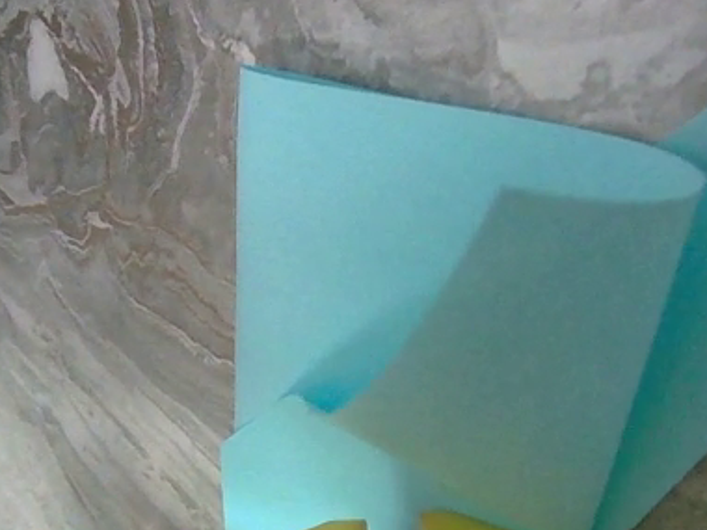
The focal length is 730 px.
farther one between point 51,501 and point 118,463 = Point 51,501
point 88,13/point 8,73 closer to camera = Point 88,13
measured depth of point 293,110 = 9.9 cm
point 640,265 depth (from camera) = 6.5 cm
